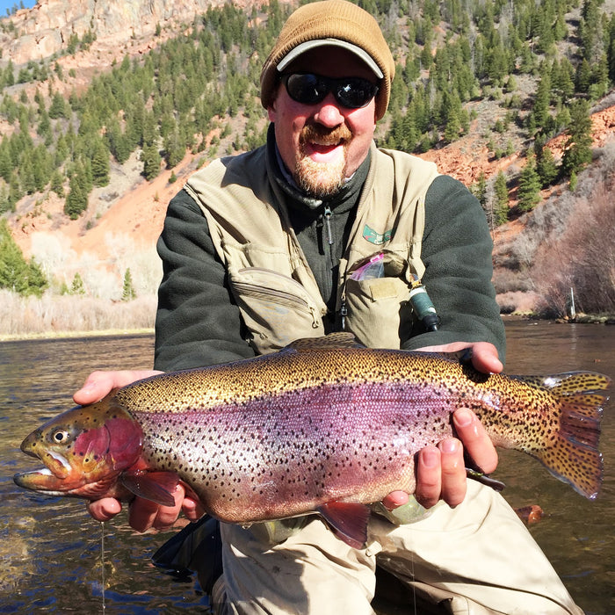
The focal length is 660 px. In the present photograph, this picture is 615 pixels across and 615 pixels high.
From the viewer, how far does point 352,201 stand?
11.3 feet

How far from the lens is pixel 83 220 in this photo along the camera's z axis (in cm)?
7788

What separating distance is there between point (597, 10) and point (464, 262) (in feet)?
272

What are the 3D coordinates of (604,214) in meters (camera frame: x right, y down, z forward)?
(11.03, -3.44, 24.42)

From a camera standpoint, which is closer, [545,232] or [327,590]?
[327,590]

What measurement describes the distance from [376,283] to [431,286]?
30 cm

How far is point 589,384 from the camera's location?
2395mm

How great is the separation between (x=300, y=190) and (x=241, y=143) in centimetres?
7890

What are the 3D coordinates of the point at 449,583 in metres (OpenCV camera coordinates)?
(0.62, 1.20, 2.87)

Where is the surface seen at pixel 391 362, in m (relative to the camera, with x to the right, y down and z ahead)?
(0.31, 0.20, 2.42)

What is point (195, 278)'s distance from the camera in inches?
137

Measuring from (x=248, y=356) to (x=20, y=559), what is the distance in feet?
6.21

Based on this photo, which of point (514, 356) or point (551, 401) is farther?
point (514, 356)

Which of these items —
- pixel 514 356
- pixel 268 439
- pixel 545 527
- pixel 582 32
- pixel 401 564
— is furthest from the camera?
pixel 582 32

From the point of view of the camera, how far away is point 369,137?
3336mm

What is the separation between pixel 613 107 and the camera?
167 ft

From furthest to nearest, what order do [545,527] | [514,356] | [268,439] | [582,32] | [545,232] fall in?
1. [582,32]
2. [545,232]
3. [514,356]
4. [545,527]
5. [268,439]

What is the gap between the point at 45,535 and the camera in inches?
167

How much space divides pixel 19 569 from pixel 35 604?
1.66 feet

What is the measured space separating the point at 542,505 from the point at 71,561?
2940 mm

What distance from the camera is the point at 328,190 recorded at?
325cm

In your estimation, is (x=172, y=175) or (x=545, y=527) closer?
(x=545, y=527)

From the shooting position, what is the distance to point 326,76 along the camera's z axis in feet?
10.6
